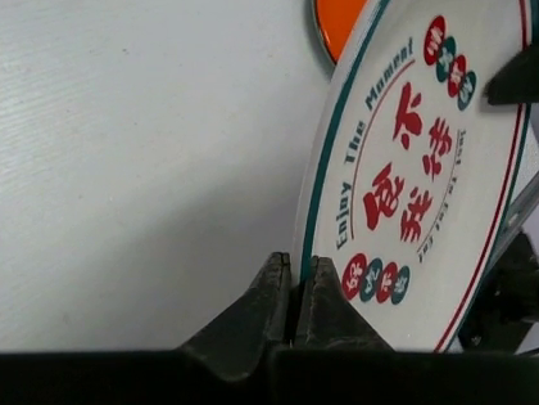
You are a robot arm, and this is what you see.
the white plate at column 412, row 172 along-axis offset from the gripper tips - 0.063 metres.
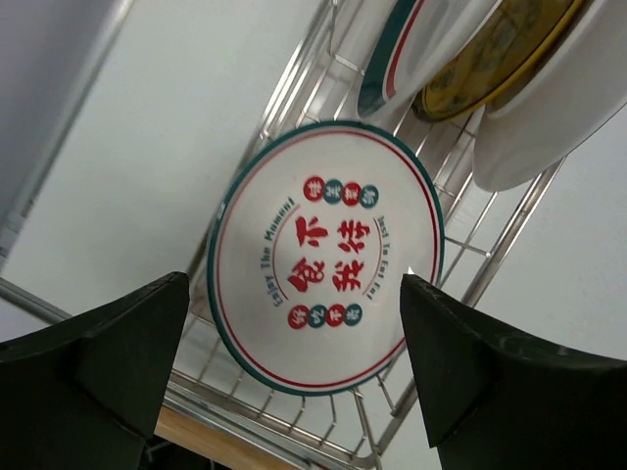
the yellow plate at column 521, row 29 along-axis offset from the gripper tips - 0.158 metres.
